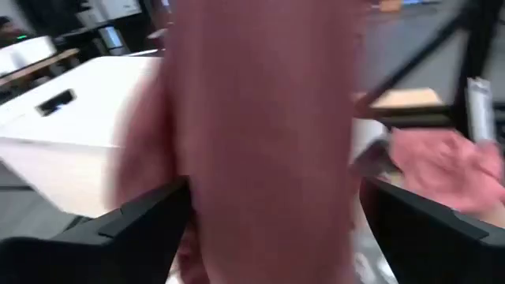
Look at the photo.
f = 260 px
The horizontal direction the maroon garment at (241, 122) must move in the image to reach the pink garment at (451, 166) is right.
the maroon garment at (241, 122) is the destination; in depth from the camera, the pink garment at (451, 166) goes closer
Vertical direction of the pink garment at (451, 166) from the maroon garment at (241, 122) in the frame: down
